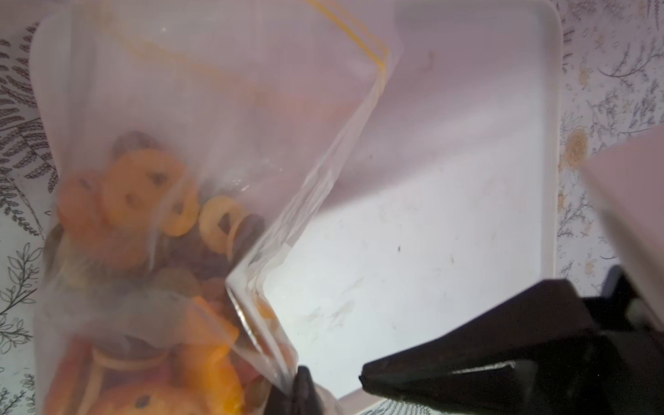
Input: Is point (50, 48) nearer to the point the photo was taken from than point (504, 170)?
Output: yes
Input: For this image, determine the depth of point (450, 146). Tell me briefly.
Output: The z-distance from the camera to point (450, 146) is 257 millimeters.
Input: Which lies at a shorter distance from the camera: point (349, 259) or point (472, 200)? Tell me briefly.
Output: In the comparison between point (349, 259) and point (472, 200), the closer to the camera is point (349, 259).
